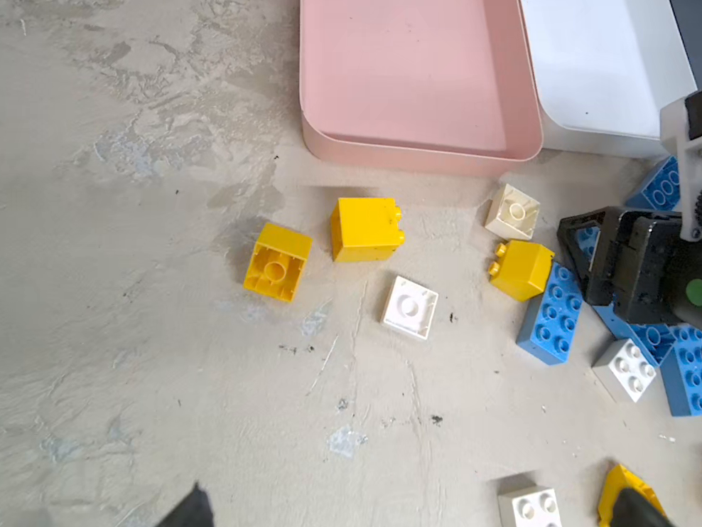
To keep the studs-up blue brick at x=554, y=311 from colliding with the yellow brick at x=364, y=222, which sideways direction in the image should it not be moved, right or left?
left
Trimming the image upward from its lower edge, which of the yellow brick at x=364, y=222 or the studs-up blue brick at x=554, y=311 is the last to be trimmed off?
the yellow brick
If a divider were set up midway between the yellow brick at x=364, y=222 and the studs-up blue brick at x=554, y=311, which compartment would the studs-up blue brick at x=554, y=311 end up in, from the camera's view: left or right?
right
